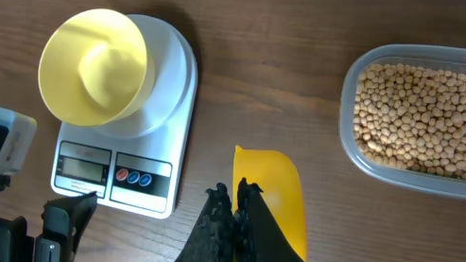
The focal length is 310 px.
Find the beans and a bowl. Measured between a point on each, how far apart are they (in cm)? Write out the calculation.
Beans: pixel (437, 119), depth: about 26.1 cm
Bowl: pixel (92, 67), depth: about 34.7 cm
Offset in the image plane: about 33.8 cm
Depth offset = 34.7 - 26.1 = 8.6 cm
Total distance = sqrt(offset in the image plane^2 + depth offset^2) = sqrt(33.8^2 + 8.6^2) = 34.9 cm
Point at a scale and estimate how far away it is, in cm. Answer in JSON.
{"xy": [174, 86], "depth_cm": 32.8}
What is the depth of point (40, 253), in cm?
21.4
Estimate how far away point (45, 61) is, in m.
0.312
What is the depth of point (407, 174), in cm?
24.5
